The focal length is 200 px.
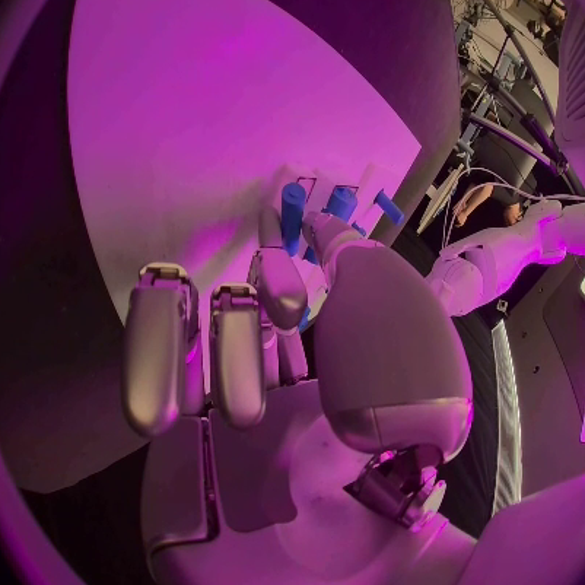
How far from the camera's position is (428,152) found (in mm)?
293

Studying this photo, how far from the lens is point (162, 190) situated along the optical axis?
0.250 ft

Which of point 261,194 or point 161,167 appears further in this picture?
point 261,194

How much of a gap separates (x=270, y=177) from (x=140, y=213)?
0.255 feet

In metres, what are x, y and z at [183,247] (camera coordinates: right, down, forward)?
(-0.065, -0.020, 0.105)

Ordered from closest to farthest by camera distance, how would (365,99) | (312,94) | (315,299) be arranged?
1. (312,94)
2. (365,99)
3. (315,299)

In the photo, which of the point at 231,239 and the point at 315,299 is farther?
the point at 315,299

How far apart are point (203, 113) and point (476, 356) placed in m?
2.538

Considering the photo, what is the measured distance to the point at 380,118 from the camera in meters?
0.140

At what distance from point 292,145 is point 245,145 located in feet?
0.110

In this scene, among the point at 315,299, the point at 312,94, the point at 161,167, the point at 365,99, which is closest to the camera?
the point at 161,167

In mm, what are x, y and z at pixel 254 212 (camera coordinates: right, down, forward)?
(-26, -43, 128)

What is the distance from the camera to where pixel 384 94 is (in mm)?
122

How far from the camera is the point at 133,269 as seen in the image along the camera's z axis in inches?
3.51

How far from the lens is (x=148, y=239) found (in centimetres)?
8.6

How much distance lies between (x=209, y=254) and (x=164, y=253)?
0.104ft

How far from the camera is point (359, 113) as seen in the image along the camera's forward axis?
0.401 feet

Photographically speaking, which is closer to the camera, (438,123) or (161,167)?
(161,167)

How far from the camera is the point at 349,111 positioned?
115 millimetres

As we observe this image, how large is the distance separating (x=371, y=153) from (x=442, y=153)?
43.1 cm

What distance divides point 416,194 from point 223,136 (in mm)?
544

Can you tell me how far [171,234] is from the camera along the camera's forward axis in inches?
3.71

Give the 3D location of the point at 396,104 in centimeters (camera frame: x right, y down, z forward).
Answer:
(10.1, -14.8, 14.0)
